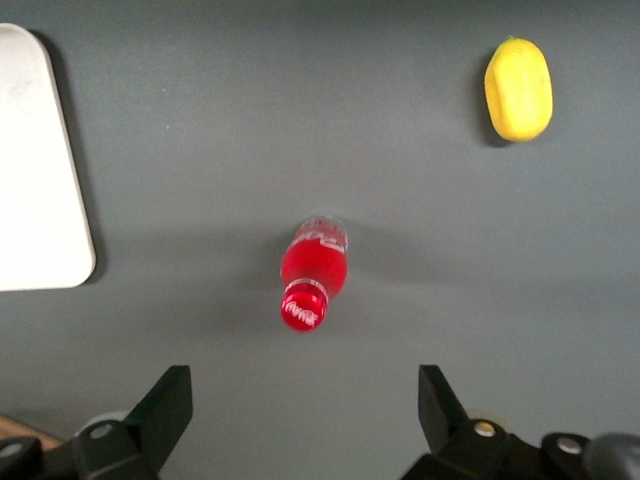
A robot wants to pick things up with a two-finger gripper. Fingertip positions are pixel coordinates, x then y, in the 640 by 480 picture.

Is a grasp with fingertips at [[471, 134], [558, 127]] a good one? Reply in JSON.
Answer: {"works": true}

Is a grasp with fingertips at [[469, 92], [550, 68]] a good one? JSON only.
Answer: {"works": true}

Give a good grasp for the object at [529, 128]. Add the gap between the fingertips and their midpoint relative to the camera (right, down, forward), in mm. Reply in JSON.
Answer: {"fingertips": [[462, 96], [560, 92]], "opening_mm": 86, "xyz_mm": [167, -131, 343]}

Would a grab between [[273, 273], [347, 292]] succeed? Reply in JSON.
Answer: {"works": true}

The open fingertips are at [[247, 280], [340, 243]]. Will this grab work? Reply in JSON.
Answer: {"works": false, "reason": "slips"}

